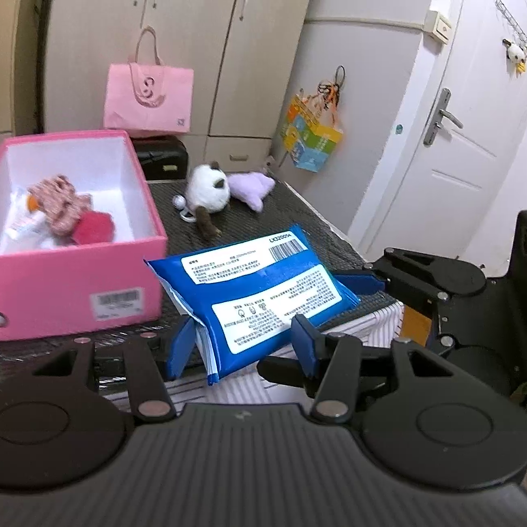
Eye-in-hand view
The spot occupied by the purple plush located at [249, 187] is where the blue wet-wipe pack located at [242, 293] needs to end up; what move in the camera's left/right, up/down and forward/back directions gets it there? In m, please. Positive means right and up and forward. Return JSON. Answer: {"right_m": 0.014, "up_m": 0.136, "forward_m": 0.345}
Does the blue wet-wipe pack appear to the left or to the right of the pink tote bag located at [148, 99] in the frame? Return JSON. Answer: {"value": "right"}
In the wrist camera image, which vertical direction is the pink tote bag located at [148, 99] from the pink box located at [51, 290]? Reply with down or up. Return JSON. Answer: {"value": "up"}
